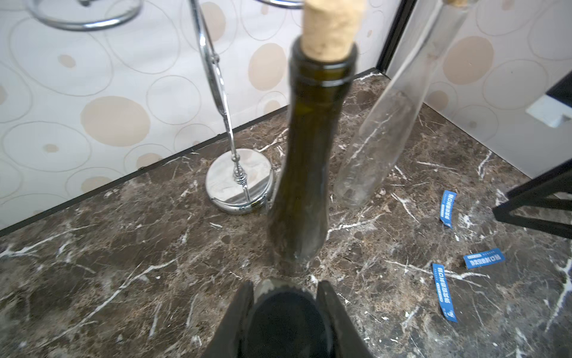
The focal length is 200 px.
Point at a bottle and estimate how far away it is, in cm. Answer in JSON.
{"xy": [380, 138], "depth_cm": 26.7}
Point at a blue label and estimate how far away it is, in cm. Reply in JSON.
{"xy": [441, 285], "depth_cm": 33.3}
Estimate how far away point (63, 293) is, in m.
0.324
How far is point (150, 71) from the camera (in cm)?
36.1
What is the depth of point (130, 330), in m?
0.300
